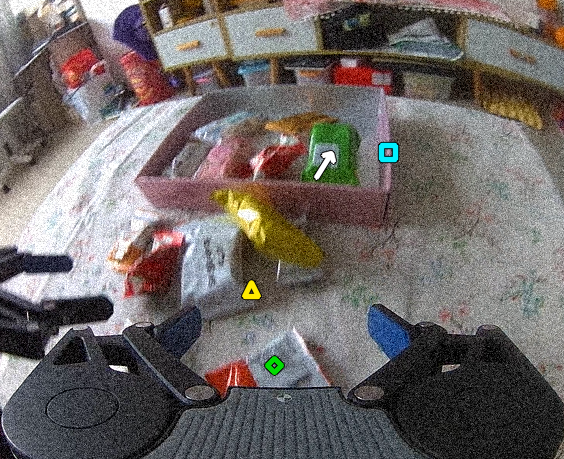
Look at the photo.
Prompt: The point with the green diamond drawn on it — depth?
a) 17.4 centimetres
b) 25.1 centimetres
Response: a

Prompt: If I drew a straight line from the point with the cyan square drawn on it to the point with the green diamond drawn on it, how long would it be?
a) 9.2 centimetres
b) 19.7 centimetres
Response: b

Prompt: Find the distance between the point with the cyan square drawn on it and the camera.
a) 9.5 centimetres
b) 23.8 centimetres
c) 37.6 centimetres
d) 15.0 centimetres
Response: b

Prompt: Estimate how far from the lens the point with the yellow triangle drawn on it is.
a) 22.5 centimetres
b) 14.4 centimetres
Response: a

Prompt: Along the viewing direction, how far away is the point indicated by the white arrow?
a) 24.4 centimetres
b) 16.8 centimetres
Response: a

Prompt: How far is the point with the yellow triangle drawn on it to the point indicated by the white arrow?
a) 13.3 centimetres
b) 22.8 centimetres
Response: a

